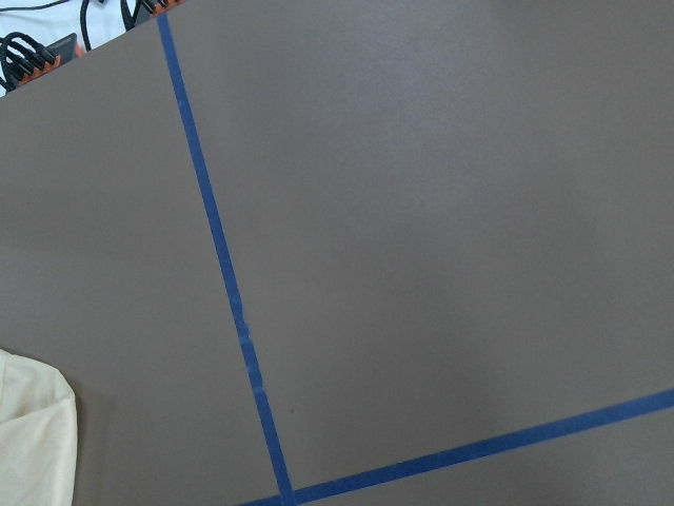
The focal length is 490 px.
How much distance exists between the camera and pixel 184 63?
0.407m

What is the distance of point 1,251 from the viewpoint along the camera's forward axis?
434 mm

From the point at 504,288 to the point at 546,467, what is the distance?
11.5 centimetres

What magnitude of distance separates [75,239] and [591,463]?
1.384ft

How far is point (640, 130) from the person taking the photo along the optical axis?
1.032 ft

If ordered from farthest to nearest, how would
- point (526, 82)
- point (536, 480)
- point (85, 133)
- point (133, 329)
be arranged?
point (85, 133) > point (133, 329) > point (526, 82) > point (536, 480)

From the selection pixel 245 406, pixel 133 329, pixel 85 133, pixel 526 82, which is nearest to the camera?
pixel 526 82

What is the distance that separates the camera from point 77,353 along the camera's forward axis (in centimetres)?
40.2

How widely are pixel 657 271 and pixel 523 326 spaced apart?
0.286 ft

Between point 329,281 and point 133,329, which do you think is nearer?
point 329,281

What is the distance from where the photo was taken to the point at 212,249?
38.2 centimetres

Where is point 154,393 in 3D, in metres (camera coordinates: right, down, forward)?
(-0.144, 0.111, 0.380)

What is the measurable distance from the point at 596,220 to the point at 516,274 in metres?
0.061

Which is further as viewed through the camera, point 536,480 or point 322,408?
point 322,408

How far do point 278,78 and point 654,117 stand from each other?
0.872 feet

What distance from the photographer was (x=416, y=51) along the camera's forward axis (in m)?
0.358

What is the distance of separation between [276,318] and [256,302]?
0.021 m

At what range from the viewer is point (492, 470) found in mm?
313

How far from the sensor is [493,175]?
0.335 metres

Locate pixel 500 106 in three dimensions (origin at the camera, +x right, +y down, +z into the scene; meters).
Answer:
(0.113, -0.100, 0.339)

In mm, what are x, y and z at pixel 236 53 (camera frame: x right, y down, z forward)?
(-83, -161, 396)

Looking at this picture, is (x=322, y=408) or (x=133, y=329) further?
(x=133, y=329)

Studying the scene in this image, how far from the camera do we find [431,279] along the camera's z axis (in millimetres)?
337
